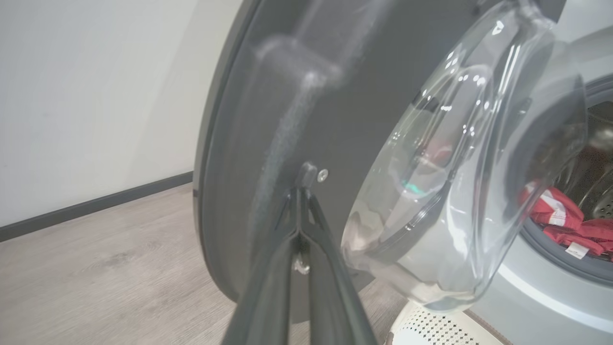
Q: distance from camera to the spot at pixel <519, 291>?
A: It's roughly 18.1 inches from the lens.
Q: What is the distance between the spot at pixel <563, 306> and the spot at pixel <529, 284>, measured point to point?
A: The distance is about 2.5 inches.
Q: What depth would a depth sensor at the camera report for the spot at pixel <495, 318>?
A: 20.1 inches, roughly.
